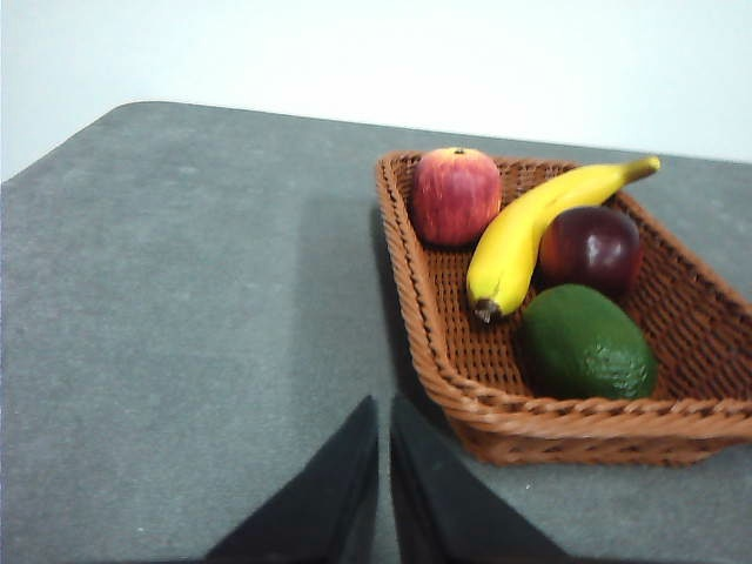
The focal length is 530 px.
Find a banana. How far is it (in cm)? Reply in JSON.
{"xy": [505, 257], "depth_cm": 33.9}
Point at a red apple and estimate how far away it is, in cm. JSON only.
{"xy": [455, 200], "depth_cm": 38.1}
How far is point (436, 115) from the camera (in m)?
0.716
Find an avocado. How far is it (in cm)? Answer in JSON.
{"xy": [583, 347], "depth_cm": 26.0}
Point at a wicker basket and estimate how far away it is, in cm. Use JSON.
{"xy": [693, 320], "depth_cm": 31.5}
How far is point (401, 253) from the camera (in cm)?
30.1
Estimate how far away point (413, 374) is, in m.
0.308
